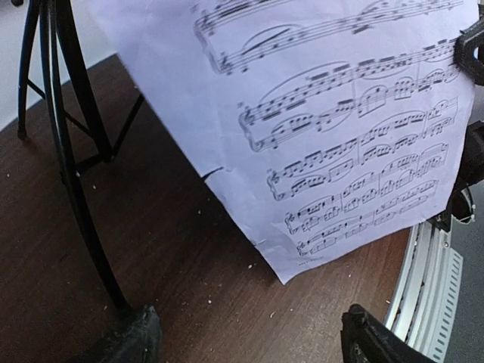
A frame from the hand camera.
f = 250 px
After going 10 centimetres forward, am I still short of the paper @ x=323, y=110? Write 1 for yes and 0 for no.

0

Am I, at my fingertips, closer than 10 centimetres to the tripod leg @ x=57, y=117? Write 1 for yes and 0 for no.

0

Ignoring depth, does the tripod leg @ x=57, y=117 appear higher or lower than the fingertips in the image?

higher

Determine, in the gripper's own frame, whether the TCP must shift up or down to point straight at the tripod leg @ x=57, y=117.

up

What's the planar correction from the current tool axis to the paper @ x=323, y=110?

right by 3.6 centimetres and up by 7.3 centimetres

